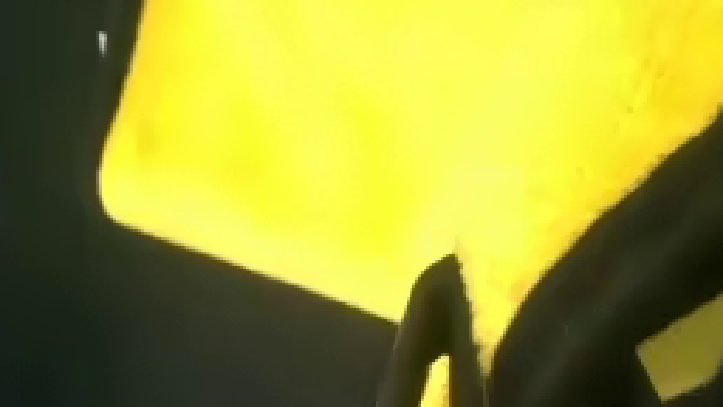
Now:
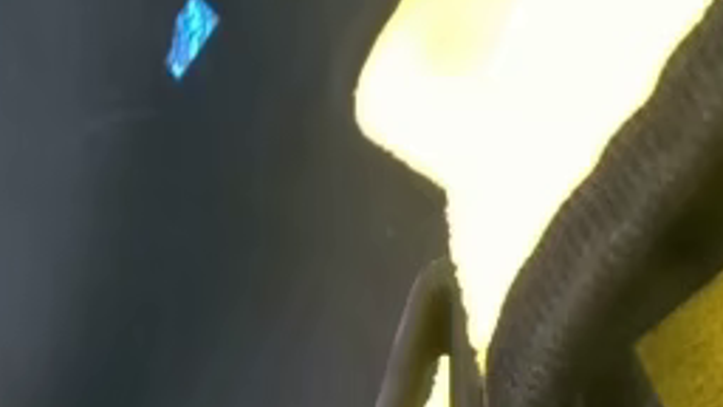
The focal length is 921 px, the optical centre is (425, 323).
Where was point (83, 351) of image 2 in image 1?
out of view
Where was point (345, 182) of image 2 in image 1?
[120, 266]
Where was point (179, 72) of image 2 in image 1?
out of view
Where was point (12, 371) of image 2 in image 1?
out of view
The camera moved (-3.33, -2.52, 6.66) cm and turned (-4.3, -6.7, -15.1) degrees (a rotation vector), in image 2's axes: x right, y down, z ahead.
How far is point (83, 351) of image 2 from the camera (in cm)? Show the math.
Match in image 1: out of view, so can't triangulate
Estimated depth ~ 33.9 cm
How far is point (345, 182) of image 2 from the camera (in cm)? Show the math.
Match in image 1: (120, 266)
Lens distortion: small
Corrected for the turn = (120, 266) rotated by (4.3, 6.7, 15.1) degrees = (265, 137)
Parallax in x = 265 - 345 = -80 px
Pixels from centre = 265 - 425 = -160 px
Depth = (focal length * move right - pixels from centre * move ahead) / parallax = (921 * (-3.33) - (-160) * 6.66) / (-80) = (-3066.93 - (-1065.6)) / (-80) = -2001.33 / (-80) = 25.0 cm
